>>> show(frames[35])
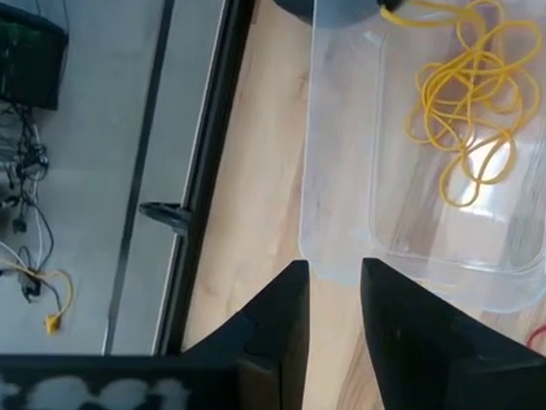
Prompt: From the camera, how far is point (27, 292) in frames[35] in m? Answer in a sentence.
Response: It's roughly 2.7 m from the lens.

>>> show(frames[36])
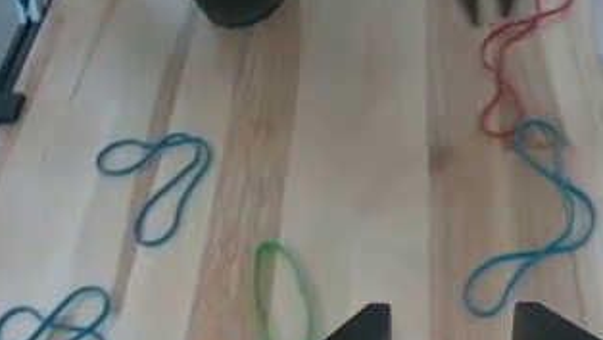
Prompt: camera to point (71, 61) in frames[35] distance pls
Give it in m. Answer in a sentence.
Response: The camera is 2.4 m from point (71, 61) in frames[35].

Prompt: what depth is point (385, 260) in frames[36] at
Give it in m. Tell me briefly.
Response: Looks like 0.3 m.

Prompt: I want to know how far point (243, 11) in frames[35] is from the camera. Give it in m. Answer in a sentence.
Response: It's 0.4 m away.

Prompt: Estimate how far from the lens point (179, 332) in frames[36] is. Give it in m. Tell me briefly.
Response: About 0.3 m.

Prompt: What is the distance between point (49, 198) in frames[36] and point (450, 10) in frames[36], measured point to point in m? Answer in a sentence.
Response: It comes to 0.3 m.

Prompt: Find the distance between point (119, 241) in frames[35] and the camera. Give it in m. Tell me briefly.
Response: Close to 2.1 m.

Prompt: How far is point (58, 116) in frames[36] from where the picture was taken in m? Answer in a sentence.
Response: Its depth is about 0.5 m.

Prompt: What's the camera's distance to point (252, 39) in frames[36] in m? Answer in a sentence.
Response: The camera is 0.5 m from point (252, 39) in frames[36].

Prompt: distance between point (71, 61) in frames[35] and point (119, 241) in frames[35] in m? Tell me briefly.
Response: Approximately 1.1 m.

